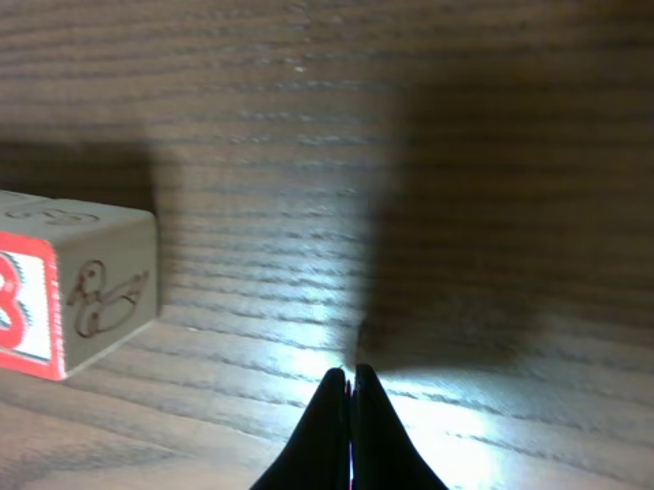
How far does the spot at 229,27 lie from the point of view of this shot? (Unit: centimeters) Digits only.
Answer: 9
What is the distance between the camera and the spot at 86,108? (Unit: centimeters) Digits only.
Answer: 11
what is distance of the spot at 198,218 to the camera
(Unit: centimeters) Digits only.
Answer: 11
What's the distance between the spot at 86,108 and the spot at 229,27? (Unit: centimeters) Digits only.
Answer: 4
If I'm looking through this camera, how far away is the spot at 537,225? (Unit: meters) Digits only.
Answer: 0.08
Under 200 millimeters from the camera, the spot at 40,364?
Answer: yes
